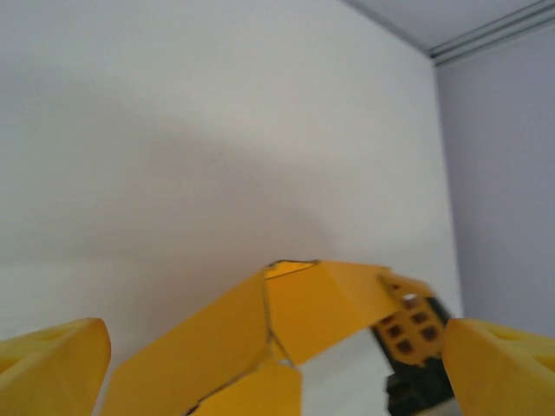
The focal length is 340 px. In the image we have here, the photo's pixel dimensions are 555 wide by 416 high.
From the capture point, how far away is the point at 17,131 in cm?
20.2

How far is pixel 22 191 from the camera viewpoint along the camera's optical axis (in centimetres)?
20.0

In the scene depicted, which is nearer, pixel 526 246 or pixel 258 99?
pixel 258 99

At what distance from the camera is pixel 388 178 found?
0.494 meters

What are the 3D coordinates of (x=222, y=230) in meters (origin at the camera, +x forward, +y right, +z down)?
(0.293, -0.045, 0.019)

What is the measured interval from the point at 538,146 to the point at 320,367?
523mm

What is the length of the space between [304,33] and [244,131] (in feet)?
0.545

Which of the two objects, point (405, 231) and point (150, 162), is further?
point (405, 231)

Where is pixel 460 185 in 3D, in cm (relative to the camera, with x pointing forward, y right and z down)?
(64.9, 35.8, -4.4)

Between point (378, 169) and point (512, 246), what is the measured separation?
320 mm

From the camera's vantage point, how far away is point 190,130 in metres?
0.281

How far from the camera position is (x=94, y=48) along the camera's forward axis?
236 millimetres

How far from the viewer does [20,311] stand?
7.65 inches

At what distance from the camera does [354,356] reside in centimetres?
39.9

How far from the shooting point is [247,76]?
0.330 metres

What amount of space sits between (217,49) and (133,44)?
7.8 centimetres

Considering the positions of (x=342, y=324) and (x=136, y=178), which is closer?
(x=342, y=324)
